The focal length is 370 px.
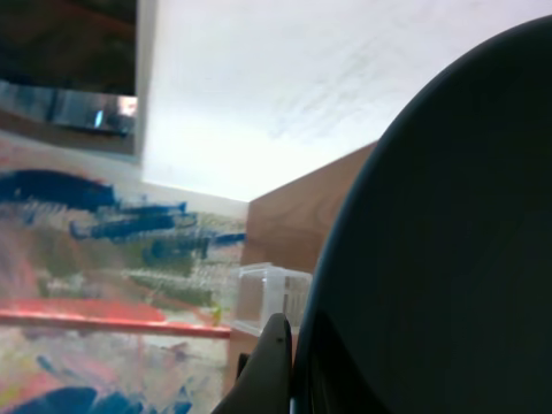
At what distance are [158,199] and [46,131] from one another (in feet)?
1.173

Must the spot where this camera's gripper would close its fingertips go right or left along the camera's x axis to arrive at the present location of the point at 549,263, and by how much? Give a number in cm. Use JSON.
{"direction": "right", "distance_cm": 9.0}

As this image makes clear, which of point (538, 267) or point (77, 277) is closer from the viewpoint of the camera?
point (538, 267)

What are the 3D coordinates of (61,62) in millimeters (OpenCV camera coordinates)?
(-638, -431, 1148)

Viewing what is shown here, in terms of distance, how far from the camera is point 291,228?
883 mm

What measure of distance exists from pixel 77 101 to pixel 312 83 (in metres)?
0.954

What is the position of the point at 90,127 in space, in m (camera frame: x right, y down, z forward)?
(-0.553, -0.239, 1.149)

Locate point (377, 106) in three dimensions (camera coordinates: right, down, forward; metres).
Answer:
(0.136, -0.134, 0.487)

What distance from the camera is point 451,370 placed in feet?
0.392

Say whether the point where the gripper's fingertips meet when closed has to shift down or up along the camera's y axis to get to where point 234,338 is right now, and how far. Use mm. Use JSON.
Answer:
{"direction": "down", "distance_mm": 374}

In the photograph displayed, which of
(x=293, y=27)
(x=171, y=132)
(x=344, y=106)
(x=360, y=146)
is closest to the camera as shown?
(x=293, y=27)

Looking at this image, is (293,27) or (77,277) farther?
(77,277)

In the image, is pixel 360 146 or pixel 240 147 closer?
pixel 360 146

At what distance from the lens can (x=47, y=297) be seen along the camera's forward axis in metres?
1.071

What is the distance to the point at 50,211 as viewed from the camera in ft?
3.570

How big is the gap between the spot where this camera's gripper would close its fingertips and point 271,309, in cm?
58.8

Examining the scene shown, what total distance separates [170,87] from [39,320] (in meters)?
0.867

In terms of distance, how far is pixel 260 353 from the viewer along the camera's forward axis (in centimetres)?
7.6

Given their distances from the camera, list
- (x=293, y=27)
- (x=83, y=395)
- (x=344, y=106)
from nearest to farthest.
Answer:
1. (x=293, y=27)
2. (x=344, y=106)
3. (x=83, y=395)

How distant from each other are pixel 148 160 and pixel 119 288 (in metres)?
0.417

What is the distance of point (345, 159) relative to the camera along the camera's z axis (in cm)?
69.4

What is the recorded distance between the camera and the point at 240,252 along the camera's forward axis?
1272 millimetres

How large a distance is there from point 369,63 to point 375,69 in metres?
0.014

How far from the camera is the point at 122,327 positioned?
112.8cm

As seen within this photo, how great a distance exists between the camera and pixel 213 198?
4.128 ft

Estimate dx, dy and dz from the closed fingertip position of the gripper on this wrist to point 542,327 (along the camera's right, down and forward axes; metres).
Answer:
(0.088, 0.008, 0.030)

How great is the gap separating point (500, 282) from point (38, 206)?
1208 millimetres
